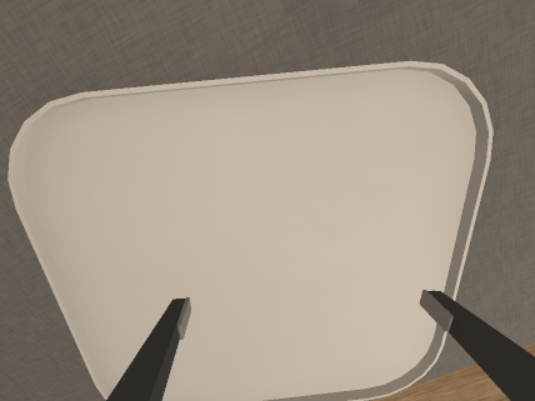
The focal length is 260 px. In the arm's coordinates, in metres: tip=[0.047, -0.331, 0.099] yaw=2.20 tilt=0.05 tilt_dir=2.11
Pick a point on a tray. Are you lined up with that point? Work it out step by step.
Tray: at (259, 227)
Going straight down, the gripper lands at: (276, 227)
Offset right in the image ≈ -0.014 m
Offset up in the image ≈ 0.000 m
Image right, in the arm's axes = (cos(yaw), sin(yaw)) = (cos(2.20), sin(2.20)) = (-0.589, 0.808)
Image up, in the arm's axes = (-sin(yaw), cos(yaw)) = (-0.808, -0.589)
Move = offset right * image right + offset up * image up = -0.014 * (-0.589, 0.808) + 0.000 * (-0.808, -0.589) = (0.008, -0.011) m
New position = tip + move = (0.047, -0.331) + (0.008, -0.011) = (0.055, -0.342) m
Distance to move = sqrt(0.008^2 + (-0.011)^2) = 0.014 m
Lined up (within 0.02 m)? 0.014 < 0.02, so yes
